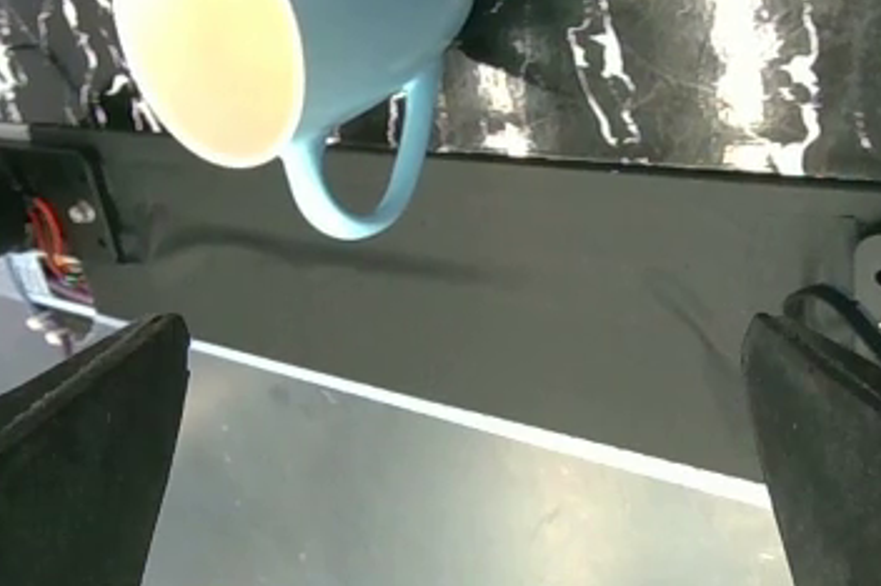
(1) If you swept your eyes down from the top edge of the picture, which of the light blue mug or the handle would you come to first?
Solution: the light blue mug
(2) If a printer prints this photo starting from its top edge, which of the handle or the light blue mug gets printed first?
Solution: the light blue mug
